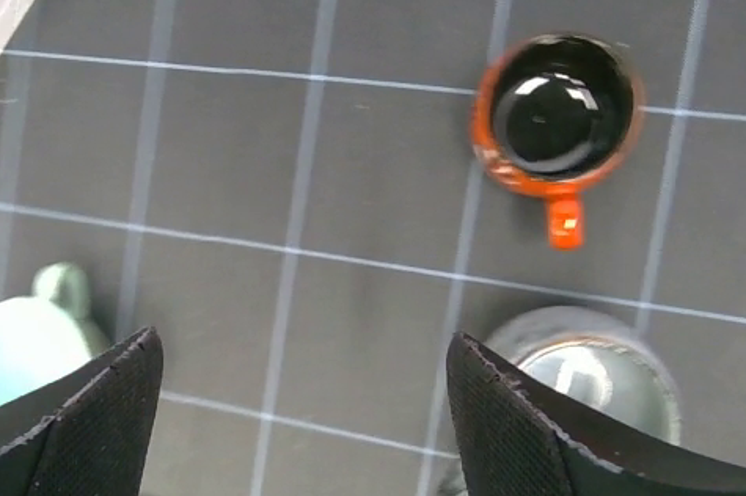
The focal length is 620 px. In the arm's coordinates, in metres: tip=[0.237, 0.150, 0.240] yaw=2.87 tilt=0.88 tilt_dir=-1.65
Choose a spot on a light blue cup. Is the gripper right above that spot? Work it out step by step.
Light blue cup: at (40, 336)
Going straight down, the gripper lands at: (395, 292)
Offset right in the picture ≈ -0.230 m
Offset up in the picture ≈ -0.033 m
Picture right, in the arm's axes = (cos(yaw), sin(yaw)) = (cos(2.87), sin(2.87)) = (-0.963, 0.268)
Picture up, in the arm's axes = (-sin(yaw), cos(yaw)) = (-0.268, -0.963)
Move = offset right * picture right + offset up * picture up = -0.230 * (-0.963, 0.268) + (-0.033) * (-0.268, -0.963) = (0.230, -0.030) m
Target = tip + move = (0.237, 0.150) + (0.230, -0.030) = (0.467, 0.120) m
Length of the move = sqrt(0.230^2 + (-0.030)^2) = 0.232 m
Lined up (within 0.02 m)? 0.232 >= 0.02, so no
